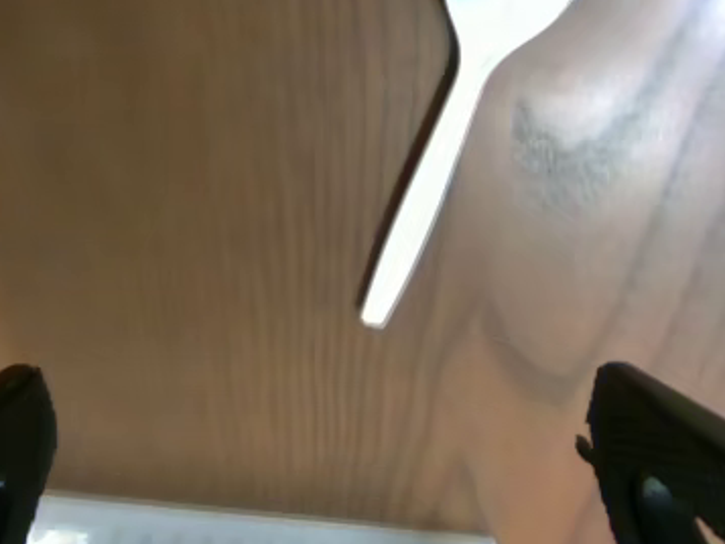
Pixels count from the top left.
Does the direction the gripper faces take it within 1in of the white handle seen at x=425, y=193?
no

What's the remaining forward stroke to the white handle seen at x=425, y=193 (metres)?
0.120m

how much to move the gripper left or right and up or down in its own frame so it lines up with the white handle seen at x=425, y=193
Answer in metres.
0.037m right; 0.022m down

